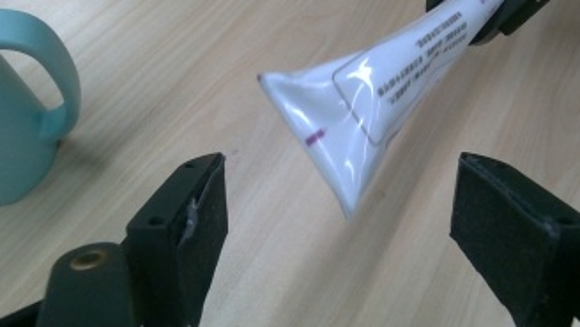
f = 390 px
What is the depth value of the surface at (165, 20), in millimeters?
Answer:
259
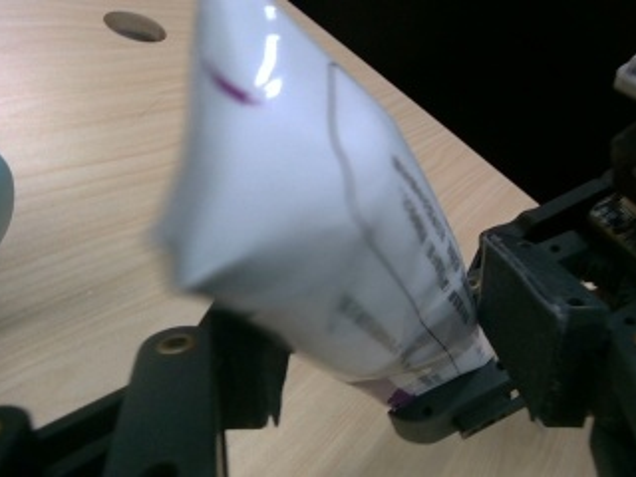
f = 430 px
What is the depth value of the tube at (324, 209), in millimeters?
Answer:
78
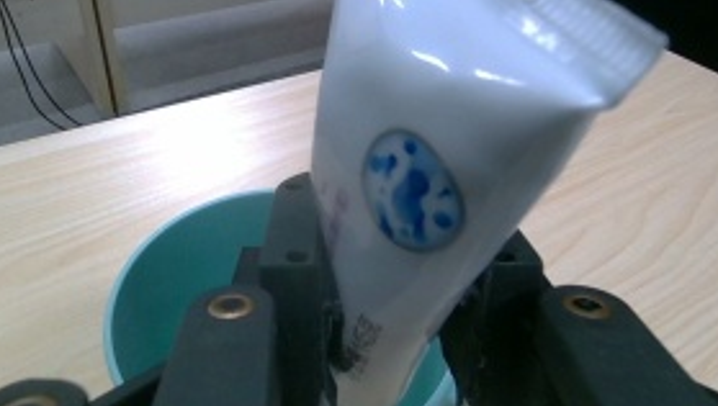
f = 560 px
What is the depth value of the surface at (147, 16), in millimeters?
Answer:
1371
